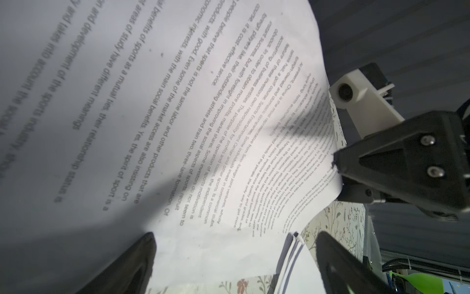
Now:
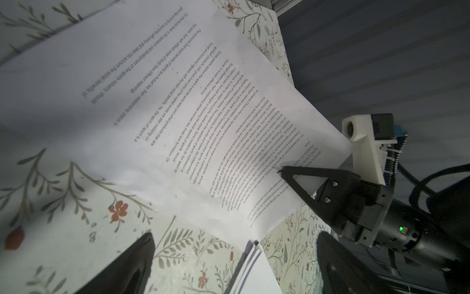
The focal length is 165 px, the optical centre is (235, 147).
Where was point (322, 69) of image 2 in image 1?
[354, 27]
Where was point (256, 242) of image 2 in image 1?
[296, 233]
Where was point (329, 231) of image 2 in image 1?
[362, 216]
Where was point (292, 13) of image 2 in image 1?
out of view
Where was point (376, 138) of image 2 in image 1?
moved
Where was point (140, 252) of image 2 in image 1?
on the gripper
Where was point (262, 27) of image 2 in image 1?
out of view
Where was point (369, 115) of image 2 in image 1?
moved
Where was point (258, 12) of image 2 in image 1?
out of view
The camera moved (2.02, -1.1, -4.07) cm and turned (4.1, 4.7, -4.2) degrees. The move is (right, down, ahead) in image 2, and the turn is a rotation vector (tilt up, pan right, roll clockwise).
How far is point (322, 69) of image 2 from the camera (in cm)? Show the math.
Same point in image 1: (354, 27)
Lens distortion: small, but non-square pixels can throw off triangulation
Depth by eye ≈ 49.8 cm
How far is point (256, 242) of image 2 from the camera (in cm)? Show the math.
Same point in image 1: (296, 233)
Lens distortion: small, but non-square pixels can throw off triangulation
Depth by eye ≈ 25.1 cm
